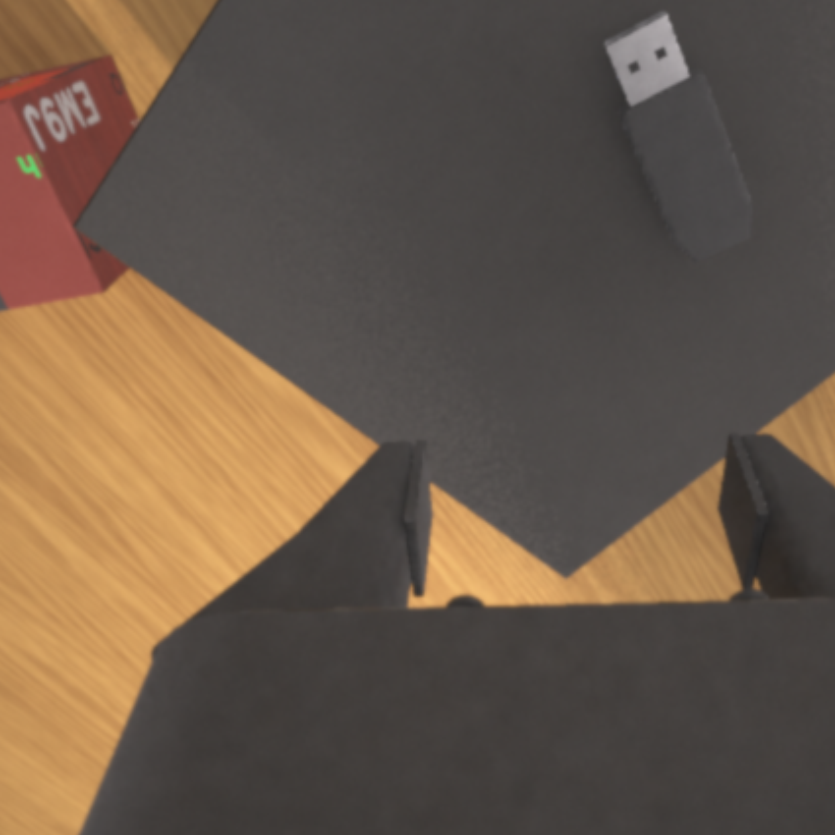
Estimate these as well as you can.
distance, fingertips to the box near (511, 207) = 6.1 cm.
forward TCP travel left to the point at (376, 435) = 5.0 cm.
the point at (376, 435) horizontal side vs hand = Left.
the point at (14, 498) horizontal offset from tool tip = Left: 21.4 cm.
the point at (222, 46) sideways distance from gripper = Left: 6.6 cm.
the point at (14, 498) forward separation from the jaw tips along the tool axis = 14.8 cm.
